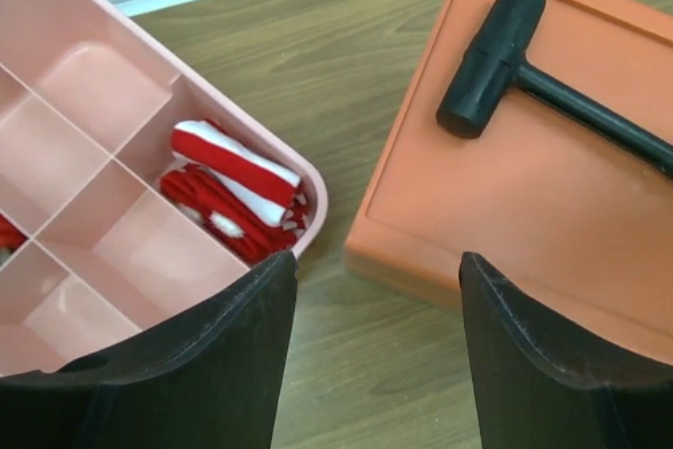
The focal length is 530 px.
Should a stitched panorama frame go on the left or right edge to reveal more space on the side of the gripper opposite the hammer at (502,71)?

Left

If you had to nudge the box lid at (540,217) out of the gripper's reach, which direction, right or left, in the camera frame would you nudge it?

Right

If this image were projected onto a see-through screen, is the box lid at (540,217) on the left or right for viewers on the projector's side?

Right

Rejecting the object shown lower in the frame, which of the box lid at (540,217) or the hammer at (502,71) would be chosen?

The hammer

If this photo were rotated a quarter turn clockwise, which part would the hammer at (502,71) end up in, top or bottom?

Bottom

